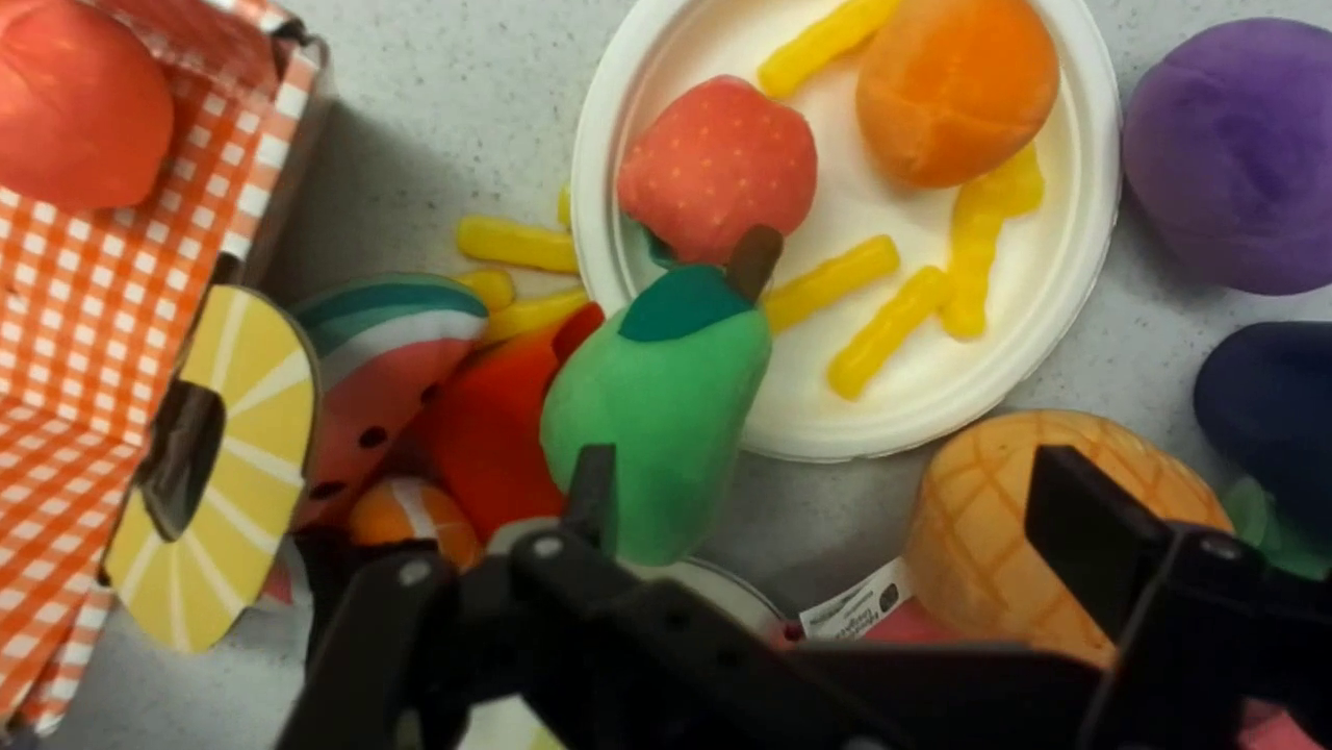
### What width must the gripper clear to close on the red plush toy near (718, 172)? Round it.
0.05 m

### Given the watermelon slice near (385, 366) and the white plate near (833, 443), return the one closer to the camera.
the watermelon slice

### I want to know how far the white plate near (833, 443) is from the red plush toy near (718, 172). Round it.
0.11 m

### depth of the green plush toy near (666, 386)
Round it.
0.19 m

### Which would the camera see as farther away: the red plush toy near (718, 172) or the orange cross-hatched plush toy near (999, 500)?
the orange cross-hatched plush toy

